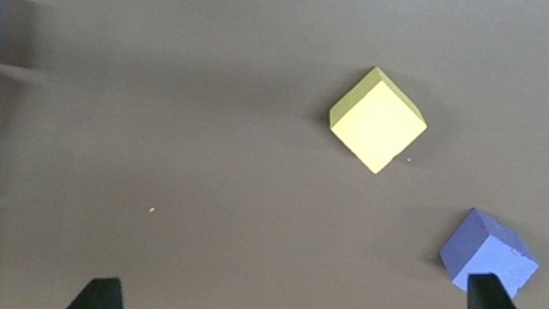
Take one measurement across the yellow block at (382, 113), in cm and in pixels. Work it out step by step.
Physical span ~ 6.7 cm
Opposite edges: (347, 147), (404, 94)
Span in the image = sqrt((404 - 347)**2 + (147 - 94)**2) = 78 px
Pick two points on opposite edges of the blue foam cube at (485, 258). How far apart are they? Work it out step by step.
Physical span ~ 7.8 cm
Opposite edges: (452, 233), (520, 285)
Span in the image = sqrt((520 - 452)**2 + (285 - 233)**2) = 86 px
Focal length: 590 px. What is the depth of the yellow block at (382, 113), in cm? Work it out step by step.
Depth = focal length * physical span / span in the image = 590 * 6.7 / 78 = 50.7 cm
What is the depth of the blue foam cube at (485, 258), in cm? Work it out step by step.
Depth = focal length * physical span / span in the image = 590 * 7.8 / 86 = 53.5 cm
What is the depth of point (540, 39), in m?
0.549
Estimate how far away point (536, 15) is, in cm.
54.4
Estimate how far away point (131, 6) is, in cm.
53.8
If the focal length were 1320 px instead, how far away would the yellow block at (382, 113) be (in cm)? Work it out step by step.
Depth = focal length * physical span / span in the image = 1320 * 6.7 / 78 = 113.4 cm
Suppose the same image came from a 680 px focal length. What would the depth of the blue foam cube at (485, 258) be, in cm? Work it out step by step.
Depth = focal length * physical span / span in the image = 680 * 7.8 / 86 = 61.7 cm
